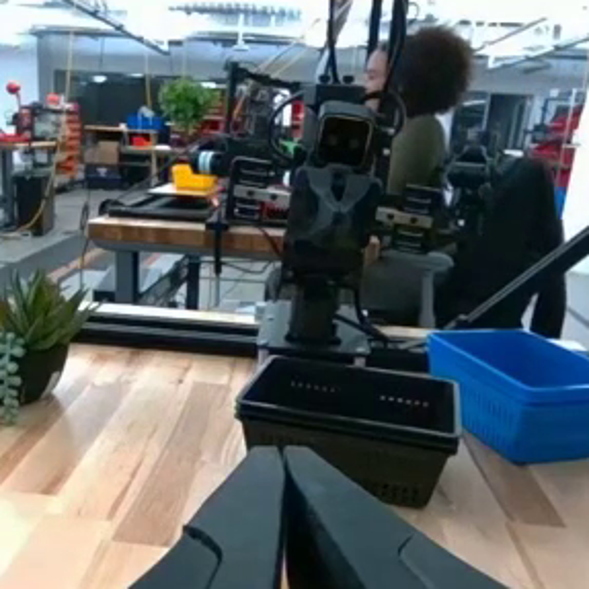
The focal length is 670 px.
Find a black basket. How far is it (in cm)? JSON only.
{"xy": [310, 393], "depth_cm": 56.7}
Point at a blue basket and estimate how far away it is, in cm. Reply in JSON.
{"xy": [546, 401], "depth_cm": 51.3}
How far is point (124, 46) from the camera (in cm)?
456.1
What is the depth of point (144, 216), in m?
1.885
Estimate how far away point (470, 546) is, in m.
0.428
